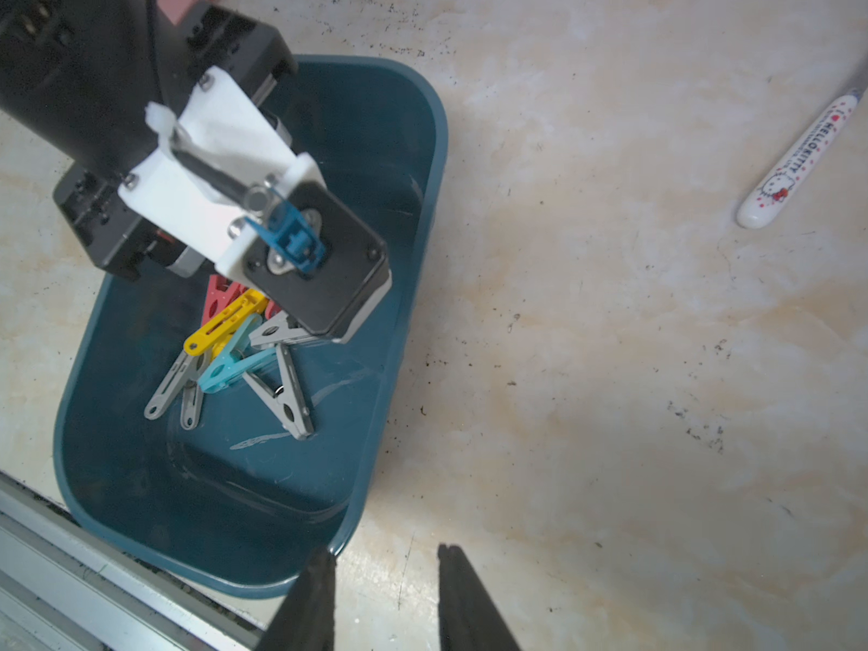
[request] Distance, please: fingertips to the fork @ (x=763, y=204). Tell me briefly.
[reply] My estimate: 23.3 centimeters.
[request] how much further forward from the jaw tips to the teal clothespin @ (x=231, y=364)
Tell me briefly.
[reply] 13.5 centimeters along the approach axis.
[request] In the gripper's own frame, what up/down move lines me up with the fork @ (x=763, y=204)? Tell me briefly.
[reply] Shift 6.3 centimeters up.
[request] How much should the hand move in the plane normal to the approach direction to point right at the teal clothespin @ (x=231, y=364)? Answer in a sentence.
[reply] Move the gripper 10.2 centimeters to the left and 2.9 centimeters down.
